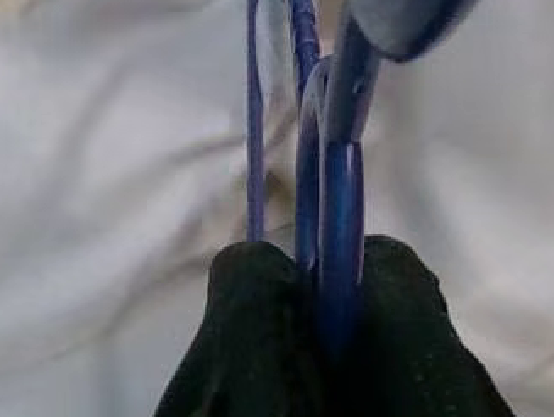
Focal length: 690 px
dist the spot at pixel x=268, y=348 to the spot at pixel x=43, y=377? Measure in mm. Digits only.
147
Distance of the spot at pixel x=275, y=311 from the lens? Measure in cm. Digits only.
7.2
